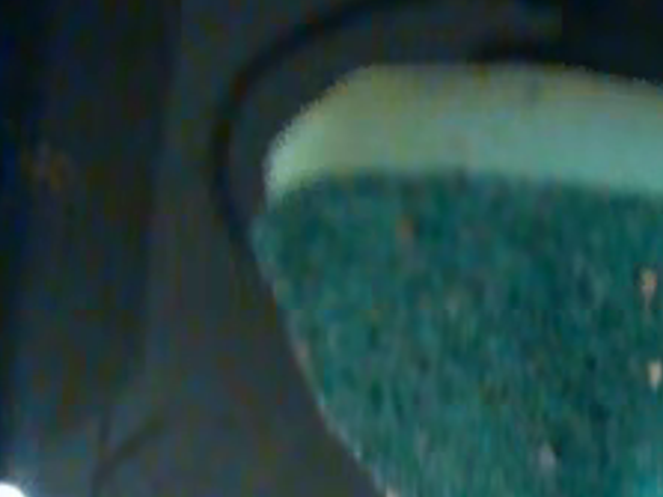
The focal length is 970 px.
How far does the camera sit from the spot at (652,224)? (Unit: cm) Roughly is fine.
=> 7
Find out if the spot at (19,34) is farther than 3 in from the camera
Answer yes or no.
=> yes
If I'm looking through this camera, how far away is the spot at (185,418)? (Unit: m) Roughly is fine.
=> 0.16
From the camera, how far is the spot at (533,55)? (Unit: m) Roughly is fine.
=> 0.13
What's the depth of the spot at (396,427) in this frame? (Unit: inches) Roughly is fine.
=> 3
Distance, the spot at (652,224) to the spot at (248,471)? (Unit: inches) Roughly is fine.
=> 4
